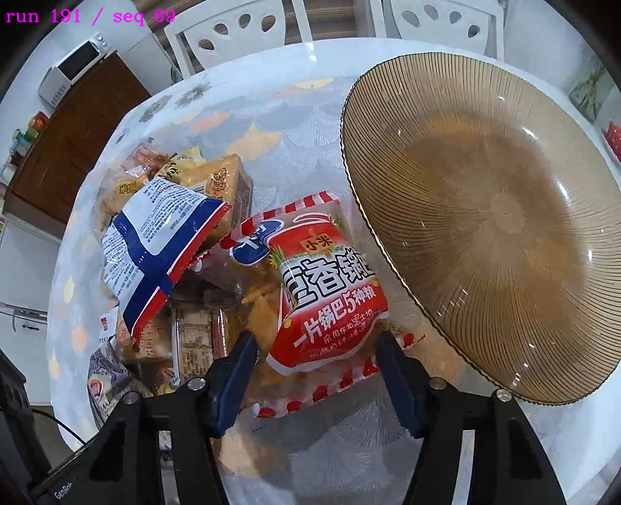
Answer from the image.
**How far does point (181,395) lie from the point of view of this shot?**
approximately 67 mm

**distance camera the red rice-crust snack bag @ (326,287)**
approximately 103 mm

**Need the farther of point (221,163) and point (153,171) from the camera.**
point (153,171)

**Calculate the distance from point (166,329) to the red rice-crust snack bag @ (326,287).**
approximately 121 mm

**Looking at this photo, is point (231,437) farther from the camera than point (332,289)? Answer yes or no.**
yes

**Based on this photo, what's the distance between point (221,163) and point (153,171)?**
approximately 120 mm

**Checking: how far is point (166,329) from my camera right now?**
approximately 146 mm

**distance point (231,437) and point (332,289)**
approximately 144 mm

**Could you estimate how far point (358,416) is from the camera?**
approximately 137 mm

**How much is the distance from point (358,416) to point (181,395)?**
approximately 115 mm

